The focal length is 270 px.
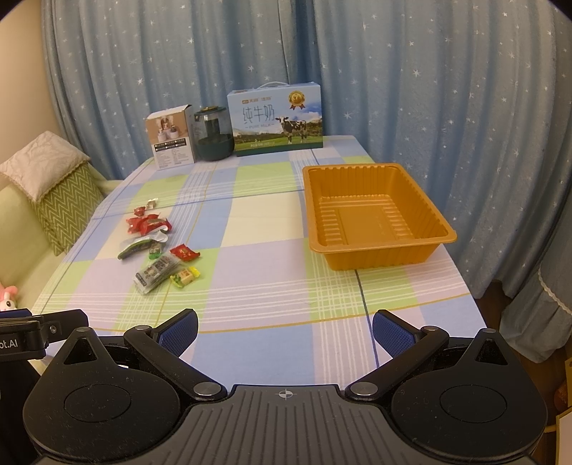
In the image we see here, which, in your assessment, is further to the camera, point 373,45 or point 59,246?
point 59,246

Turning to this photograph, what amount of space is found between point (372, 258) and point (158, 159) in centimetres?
74.3

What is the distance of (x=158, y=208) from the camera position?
1.973ft

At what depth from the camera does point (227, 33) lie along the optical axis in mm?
774

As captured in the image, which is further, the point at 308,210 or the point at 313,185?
the point at 313,185

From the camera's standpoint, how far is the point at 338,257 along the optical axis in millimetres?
365

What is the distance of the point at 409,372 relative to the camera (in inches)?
2.44

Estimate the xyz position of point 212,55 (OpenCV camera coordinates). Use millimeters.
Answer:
(-284, -752, 829)

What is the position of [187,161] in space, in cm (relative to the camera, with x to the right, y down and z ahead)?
(-31.4, -27.8, 79.5)

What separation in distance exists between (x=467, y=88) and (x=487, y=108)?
0.113 metres

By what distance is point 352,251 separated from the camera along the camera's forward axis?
338 millimetres

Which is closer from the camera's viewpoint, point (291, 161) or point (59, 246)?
point (291, 161)

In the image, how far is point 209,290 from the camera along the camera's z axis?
1.276 feet

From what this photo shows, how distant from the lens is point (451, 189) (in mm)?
1006

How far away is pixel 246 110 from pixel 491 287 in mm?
1494

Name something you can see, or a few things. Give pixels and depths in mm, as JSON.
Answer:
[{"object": "table", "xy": [268, 222], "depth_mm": 512}]

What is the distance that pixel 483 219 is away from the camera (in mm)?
952

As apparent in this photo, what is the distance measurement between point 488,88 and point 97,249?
52.26 inches
